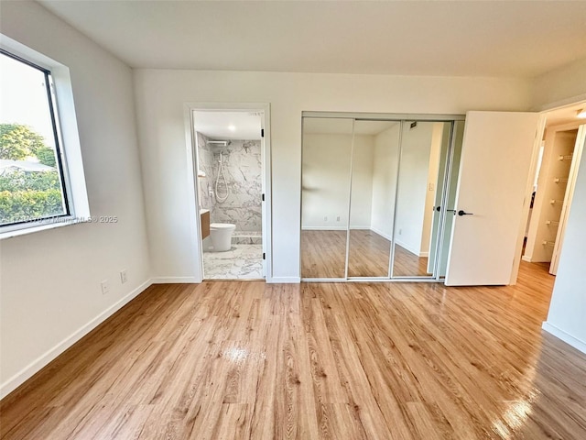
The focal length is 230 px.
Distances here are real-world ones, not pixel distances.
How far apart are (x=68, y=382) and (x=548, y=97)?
489cm

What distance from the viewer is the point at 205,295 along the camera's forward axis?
2625mm

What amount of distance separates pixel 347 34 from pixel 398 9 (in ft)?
1.31

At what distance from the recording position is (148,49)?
6.94 ft

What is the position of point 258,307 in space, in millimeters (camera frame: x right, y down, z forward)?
(-353, 899, 2391)

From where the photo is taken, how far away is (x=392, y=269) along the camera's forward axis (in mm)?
3133

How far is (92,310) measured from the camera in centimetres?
201

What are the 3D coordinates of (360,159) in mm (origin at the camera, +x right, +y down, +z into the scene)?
(910, -824, 3146)

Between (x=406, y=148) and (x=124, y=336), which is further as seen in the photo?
(x=406, y=148)

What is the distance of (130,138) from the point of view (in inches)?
98.1

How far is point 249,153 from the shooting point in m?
5.41

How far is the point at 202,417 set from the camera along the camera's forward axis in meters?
1.27

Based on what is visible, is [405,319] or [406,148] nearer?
[405,319]

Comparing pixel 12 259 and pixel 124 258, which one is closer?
pixel 12 259

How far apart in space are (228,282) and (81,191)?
1.72 m

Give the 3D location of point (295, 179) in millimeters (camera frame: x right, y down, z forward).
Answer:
(27, -481, 2744)

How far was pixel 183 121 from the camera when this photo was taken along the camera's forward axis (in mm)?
2596

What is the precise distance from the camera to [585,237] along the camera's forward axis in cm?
189

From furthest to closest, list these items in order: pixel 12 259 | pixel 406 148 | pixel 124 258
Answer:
pixel 406 148, pixel 124 258, pixel 12 259

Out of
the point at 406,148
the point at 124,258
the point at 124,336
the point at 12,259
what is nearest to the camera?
the point at 12,259

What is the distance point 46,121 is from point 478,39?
134 inches

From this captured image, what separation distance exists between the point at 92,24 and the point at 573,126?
5731 mm

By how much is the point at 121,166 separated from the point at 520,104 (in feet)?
14.6
